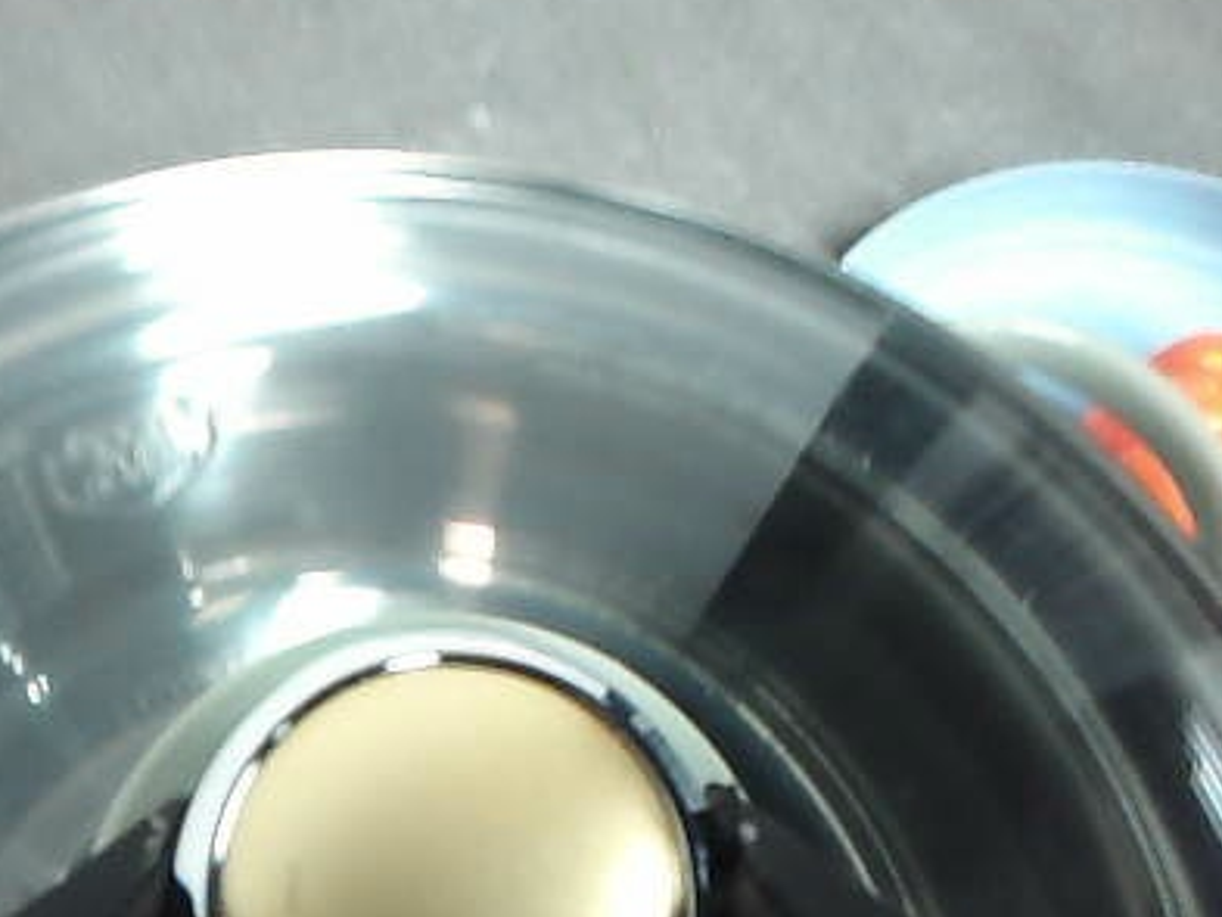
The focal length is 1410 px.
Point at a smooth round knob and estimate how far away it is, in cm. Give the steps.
Pixel: (458, 884)
Endpoints: (219, 901), (691, 901)
Size in the image = 691 - 219 = 472 px
Physical size ≈ 3.9 cm
Depth = focal length · physical size / size in the image = 1410 · 3.9 / 472 = 11.7 cm
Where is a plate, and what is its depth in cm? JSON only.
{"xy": [1127, 253], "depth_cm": 39.2}
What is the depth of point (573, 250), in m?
0.22
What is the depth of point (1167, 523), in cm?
20.5
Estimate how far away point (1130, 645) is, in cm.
20.0
